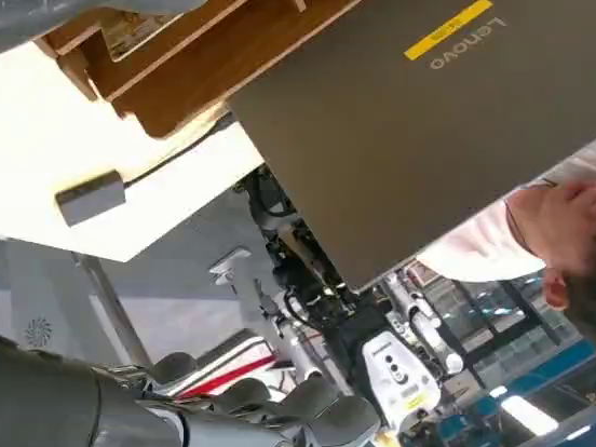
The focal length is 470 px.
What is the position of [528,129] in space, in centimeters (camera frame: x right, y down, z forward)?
(16.1, -6.6, 34.8)

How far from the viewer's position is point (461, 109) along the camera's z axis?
0.371 m

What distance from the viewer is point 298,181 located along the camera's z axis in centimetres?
39.9

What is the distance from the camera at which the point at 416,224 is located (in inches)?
13.63

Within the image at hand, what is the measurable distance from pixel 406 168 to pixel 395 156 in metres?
0.015

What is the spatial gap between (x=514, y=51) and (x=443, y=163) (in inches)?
4.19

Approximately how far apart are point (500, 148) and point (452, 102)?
0.179ft

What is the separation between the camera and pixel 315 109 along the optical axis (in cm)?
42.2

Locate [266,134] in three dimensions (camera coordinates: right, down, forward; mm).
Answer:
(-30, -82, 433)

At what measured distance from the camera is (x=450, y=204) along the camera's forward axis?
1.127ft

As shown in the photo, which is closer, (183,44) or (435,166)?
(183,44)

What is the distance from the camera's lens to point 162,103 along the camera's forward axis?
0.232 metres

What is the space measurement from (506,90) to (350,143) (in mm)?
120

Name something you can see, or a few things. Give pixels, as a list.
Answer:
- sensor (91, 197)

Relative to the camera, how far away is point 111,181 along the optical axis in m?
0.478

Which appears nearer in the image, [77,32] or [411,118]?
[77,32]

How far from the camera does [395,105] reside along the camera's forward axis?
0.393m
